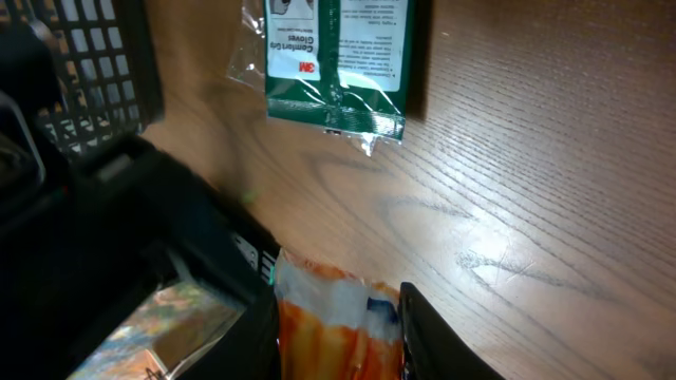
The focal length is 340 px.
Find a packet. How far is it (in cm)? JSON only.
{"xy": [341, 343], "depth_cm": 7.6}
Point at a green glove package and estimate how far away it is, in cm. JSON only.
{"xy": [339, 41], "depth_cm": 26.4}
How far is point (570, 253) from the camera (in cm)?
24.8
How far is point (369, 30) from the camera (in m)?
0.249
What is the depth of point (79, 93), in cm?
46.1
